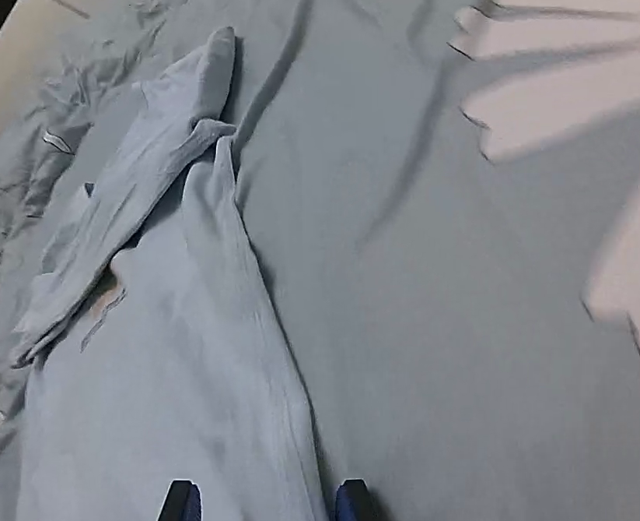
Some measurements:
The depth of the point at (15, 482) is 36.4 cm.
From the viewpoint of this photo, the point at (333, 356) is 14.6 cm away.
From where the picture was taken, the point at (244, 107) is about 29.3 cm away.
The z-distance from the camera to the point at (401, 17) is 21.7 cm.
